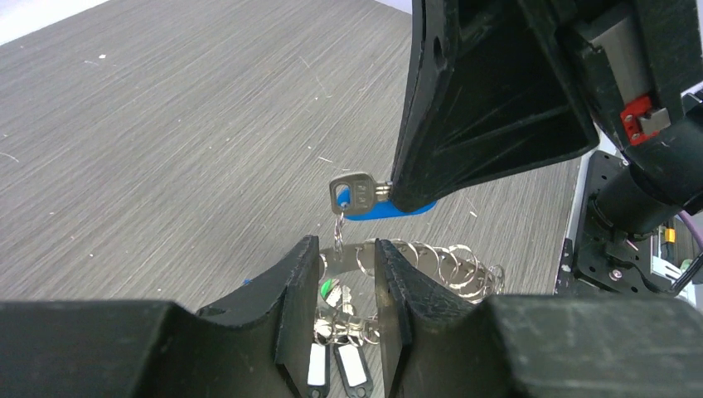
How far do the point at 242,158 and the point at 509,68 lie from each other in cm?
32.8

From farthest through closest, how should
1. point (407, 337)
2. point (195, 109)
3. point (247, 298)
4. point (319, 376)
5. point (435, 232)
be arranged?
point (195, 109) → point (435, 232) → point (319, 376) → point (247, 298) → point (407, 337)

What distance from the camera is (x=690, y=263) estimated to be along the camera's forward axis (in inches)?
14.95

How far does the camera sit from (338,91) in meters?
0.473

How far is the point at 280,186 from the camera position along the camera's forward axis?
14.63 inches

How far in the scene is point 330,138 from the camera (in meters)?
0.421

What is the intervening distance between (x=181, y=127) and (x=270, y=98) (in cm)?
11.1

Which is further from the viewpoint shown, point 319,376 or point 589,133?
point 319,376

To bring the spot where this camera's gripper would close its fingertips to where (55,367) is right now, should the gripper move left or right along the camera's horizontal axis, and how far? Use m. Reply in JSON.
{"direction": "left", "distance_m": 0.023}

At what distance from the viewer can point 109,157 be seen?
0.366 m

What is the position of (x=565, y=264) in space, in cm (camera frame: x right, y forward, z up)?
(21.6, 35.8, -6.4)

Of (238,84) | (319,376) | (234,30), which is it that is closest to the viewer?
(319,376)

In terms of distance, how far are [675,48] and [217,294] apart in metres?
0.308

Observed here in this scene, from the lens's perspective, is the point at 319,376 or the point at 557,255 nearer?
the point at 319,376

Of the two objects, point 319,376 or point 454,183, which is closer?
point 454,183

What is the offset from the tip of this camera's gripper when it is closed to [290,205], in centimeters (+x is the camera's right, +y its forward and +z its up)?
(-5.8, 21.0, 1.4)

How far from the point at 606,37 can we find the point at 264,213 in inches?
12.15

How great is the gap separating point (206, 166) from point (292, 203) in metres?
0.101

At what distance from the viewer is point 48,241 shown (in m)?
0.306

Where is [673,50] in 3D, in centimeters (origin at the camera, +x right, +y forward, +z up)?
(7.6, 8.3, 3.5)

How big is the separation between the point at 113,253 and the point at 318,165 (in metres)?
0.209

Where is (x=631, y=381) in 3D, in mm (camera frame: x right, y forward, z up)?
(23, 29, -15)

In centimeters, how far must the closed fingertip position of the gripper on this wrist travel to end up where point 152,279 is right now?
22.8

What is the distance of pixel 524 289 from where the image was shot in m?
0.335

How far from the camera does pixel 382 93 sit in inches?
19.02

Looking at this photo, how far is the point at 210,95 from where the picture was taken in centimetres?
43.8

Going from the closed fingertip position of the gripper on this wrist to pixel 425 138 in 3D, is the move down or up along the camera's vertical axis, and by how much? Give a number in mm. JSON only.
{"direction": "up", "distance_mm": 40}
